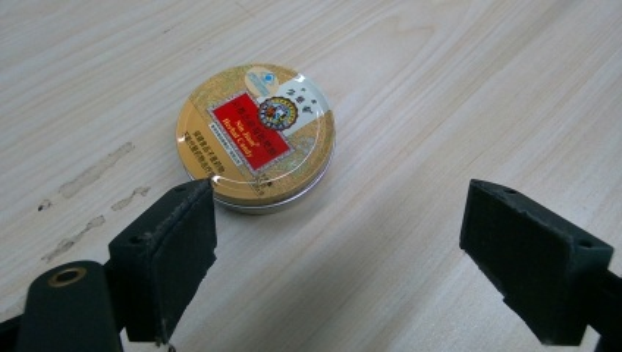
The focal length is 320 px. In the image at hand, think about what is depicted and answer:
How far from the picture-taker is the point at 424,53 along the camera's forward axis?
0.624 ft

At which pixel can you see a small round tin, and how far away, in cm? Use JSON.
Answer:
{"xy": [257, 135], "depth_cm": 13.8}

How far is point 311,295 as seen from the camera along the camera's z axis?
13.6 centimetres

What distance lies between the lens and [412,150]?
16.4 centimetres

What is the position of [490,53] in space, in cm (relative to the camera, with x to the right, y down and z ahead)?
(10.9, -7.4, 19.2)

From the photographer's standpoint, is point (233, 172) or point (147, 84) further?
point (147, 84)

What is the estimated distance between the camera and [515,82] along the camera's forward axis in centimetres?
18.3

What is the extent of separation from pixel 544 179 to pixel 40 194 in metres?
0.25

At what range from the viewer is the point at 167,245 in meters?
0.07

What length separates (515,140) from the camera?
168 millimetres

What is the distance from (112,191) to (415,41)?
0.616 ft

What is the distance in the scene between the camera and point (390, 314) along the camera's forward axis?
0.13 meters

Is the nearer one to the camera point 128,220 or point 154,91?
point 128,220

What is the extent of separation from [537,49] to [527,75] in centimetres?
2.4

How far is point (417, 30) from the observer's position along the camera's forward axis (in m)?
0.20

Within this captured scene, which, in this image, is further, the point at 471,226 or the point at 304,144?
the point at 304,144

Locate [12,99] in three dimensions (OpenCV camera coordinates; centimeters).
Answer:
(-16.1, -4.2, 17.1)

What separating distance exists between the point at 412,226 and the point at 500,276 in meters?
0.07
